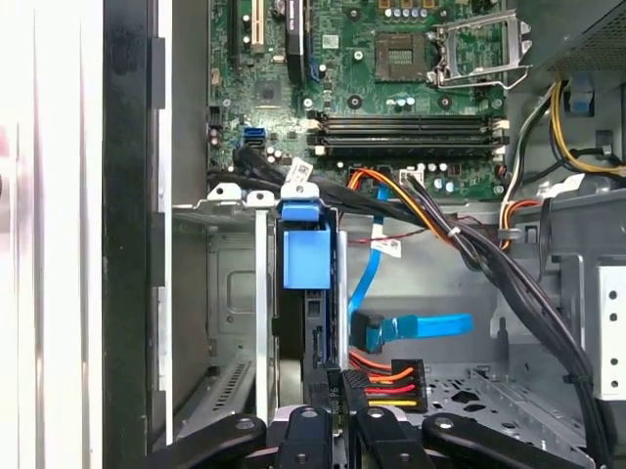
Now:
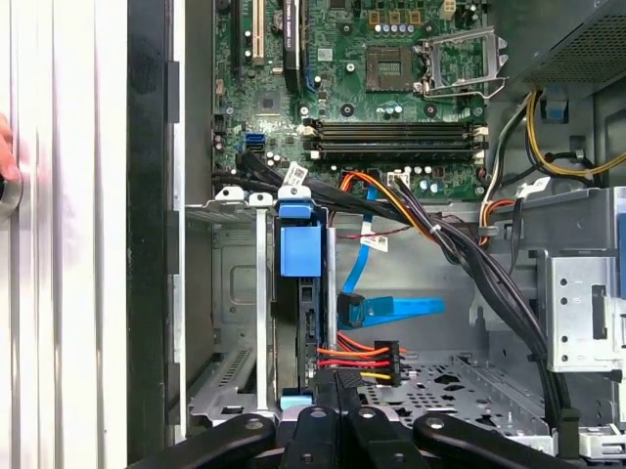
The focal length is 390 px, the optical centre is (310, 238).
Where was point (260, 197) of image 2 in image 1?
[260, 196]
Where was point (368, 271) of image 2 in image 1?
[378, 277]
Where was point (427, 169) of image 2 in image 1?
[442, 166]
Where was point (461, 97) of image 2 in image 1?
[478, 87]
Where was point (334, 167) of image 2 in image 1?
[340, 164]
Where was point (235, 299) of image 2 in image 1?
[232, 307]
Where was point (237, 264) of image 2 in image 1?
[234, 269]
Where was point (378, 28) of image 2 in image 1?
[388, 13]
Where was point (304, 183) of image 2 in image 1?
[310, 180]
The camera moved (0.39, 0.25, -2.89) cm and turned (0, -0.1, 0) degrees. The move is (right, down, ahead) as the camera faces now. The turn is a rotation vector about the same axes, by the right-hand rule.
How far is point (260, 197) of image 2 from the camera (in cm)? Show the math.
Same point in image 1: (260, 196)
Lens distortion: small
Without the rotation = (260, 196) rotated by (0, 0.1, 0) degrees = (261, 196)
Parallax in x = 261 - 260 = 1 px, too small to triangulate
Depth ≈ 20.9 cm
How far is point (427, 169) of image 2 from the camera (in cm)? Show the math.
Same point in image 1: (442, 166)
Lens distortion: small
Without the rotation = (442, 166) rotated by (0, 0.1, 0) degrees = (443, 166)
Parallax in x = 443 - 427 = 16 px
Pixels from centre = 443 - 310 = 133 px
Depth = (focal length × move right - pixels from centre × move ahead) / parallax = (390 × 0.39 - 133 × (-2.89)) / 16 = (152.1 - (-384.37)) / 16 = 536.47 / 16 = 33.5 cm
